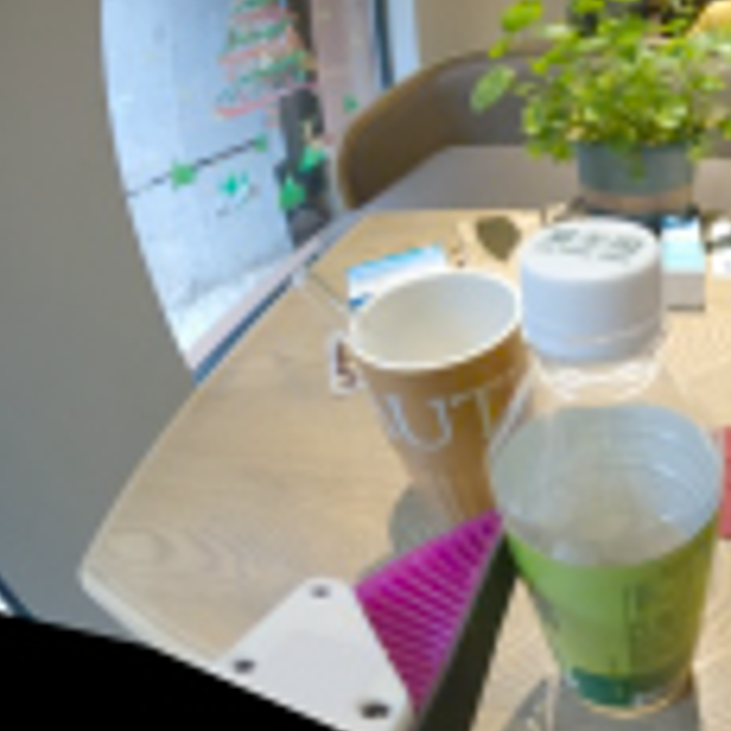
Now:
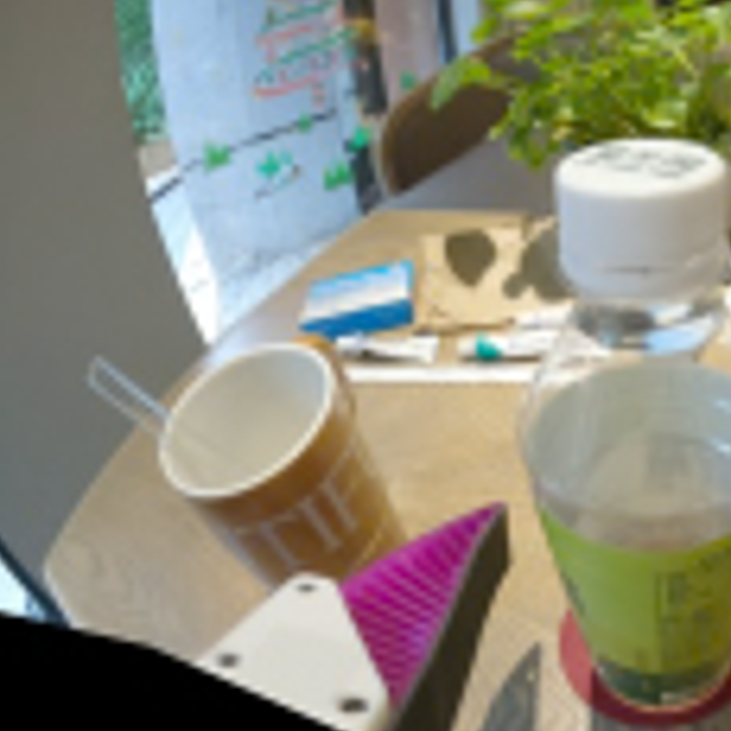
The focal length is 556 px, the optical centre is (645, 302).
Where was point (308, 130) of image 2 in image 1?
[262, 150]
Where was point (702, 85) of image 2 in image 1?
[687, 95]
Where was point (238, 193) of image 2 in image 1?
[200, 213]
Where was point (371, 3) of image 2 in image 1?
[311, 28]
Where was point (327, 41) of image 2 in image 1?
[280, 62]
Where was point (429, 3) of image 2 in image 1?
[368, 27]
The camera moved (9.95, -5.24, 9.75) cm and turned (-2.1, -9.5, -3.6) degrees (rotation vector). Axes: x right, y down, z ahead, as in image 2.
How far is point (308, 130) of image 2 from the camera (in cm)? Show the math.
In image 1: (262, 150)
Lens distortion: too large to triangulate
Depth by eye ≈ 116.3 cm
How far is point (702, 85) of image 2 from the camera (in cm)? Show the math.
In image 1: (687, 95)
Lens distortion: too large to triangulate
Depth by eye ≈ 41.2 cm
